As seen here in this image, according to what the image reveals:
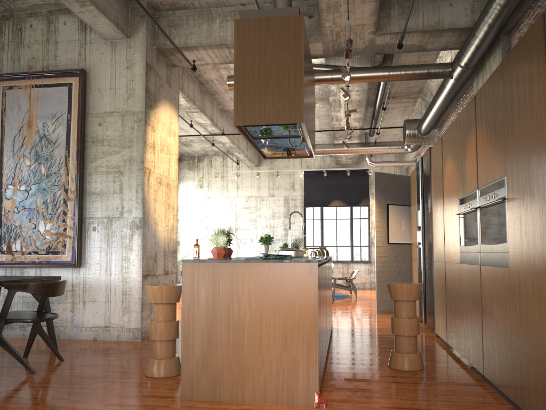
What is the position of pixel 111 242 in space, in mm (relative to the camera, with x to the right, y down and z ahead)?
(-2488, 335, 7266)

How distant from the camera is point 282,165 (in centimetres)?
1833

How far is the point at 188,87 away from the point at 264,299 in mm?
7281

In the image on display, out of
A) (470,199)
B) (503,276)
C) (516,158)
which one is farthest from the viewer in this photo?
(470,199)

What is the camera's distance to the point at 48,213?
7394mm

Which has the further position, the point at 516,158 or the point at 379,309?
the point at 379,309

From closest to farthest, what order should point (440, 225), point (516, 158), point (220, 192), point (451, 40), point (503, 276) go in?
1. point (516, 158)
2. point (503, 276)
3. point (440, 225)
4. point (451, 40)
5. point (220, 192)

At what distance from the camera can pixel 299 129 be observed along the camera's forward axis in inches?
181

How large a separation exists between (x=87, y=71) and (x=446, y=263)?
20.4 feet

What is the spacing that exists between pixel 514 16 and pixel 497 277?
373cm

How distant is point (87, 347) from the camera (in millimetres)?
6647

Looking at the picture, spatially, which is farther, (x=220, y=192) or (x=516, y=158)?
(x=220, y=192)

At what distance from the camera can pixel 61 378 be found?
4.98m

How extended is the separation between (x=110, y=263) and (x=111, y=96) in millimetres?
2605

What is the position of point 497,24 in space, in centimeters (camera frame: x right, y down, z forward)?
(283, -247, 596)

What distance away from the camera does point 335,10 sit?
6.55 metres

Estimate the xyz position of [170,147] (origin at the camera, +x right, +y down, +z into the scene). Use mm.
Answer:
(-1816, -1300, 8403)

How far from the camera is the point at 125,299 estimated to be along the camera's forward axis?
7.17 m

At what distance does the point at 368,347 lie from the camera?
6600 mm

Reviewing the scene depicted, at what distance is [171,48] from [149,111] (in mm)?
1162

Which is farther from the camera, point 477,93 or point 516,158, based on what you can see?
point 477,93

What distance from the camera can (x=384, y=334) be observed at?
7678mm

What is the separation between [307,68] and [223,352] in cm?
292
